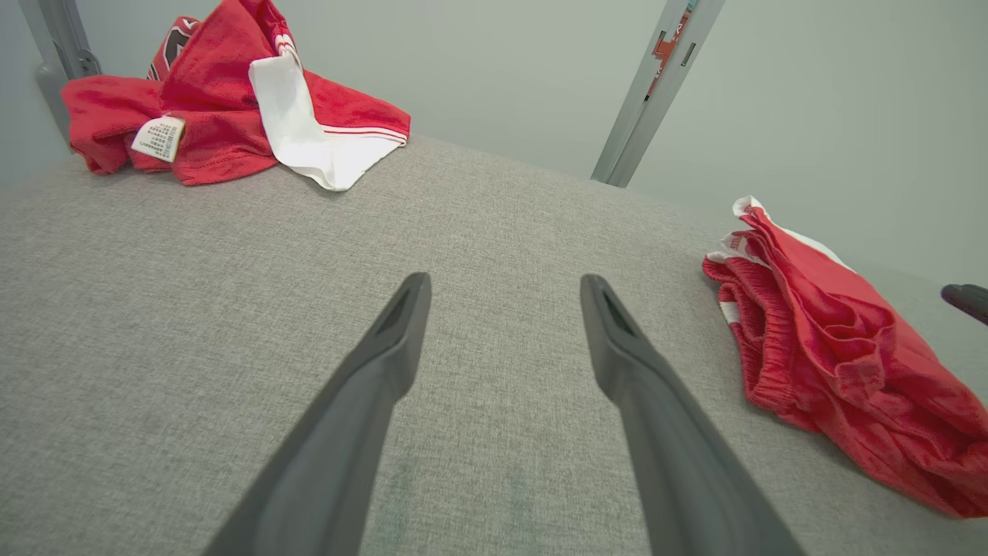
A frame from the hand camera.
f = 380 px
which is nearer, the red garment located at (845,373) or the white care label located at (156,141) red garment
Before the grasp: does the white care label located at (156,141) fit within a 0.06 m grip aperture? (yes/no) Yes
Find the real distance, not the image one, between the white care label located at (156,141) and the red garment located at (845,373). Give it in metres. Number only. 0.415
